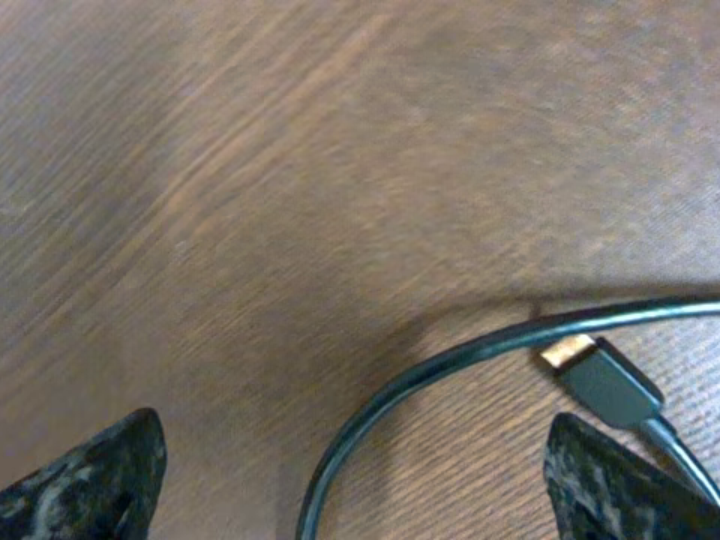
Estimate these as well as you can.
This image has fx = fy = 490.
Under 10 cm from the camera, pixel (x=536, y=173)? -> No
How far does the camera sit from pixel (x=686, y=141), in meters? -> 0.122 m
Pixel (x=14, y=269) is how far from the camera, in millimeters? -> 169 mm
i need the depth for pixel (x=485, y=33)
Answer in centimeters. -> 13.2 cm
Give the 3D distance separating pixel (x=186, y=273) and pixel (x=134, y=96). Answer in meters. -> 0.060 m
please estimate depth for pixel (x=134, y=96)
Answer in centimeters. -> 15.7 cm
